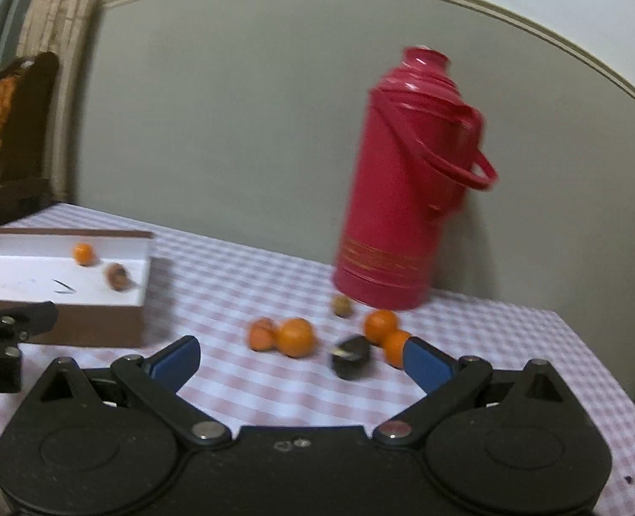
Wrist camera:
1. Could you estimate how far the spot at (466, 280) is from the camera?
It's 54.2 centimetres away.
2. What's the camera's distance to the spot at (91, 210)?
Around 57.9 centimetres.
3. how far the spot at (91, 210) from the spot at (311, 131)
That's roughly 51.4 centimetres.
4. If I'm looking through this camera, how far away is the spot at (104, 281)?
The depth is 33.3 centimetres.
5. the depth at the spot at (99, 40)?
It's roughly 50.8 centimetres from the lens.
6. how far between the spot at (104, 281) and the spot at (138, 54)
53.5 centimetres or so.
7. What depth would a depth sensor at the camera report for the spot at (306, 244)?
That's 57.6 centimetres.
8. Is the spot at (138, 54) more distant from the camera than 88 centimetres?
No
